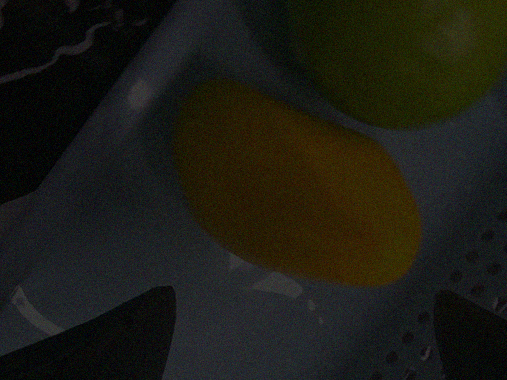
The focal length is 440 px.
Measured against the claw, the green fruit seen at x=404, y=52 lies right.
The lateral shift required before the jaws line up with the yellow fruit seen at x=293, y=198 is 0.3 centimeters left.
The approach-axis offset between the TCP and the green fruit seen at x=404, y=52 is 4.1 centimeters.
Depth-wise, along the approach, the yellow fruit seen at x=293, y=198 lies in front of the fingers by 2.5 centimeters.
